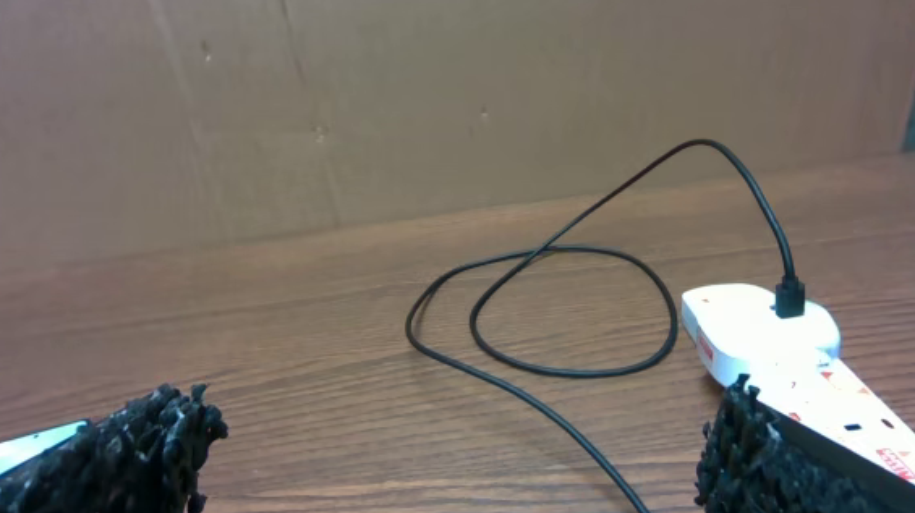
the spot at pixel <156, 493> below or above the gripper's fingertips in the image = Below.
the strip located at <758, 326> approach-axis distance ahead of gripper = 176 mm.
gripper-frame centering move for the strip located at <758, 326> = Right 169 mm and down 105 mm.
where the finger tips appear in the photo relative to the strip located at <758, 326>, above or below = Below.
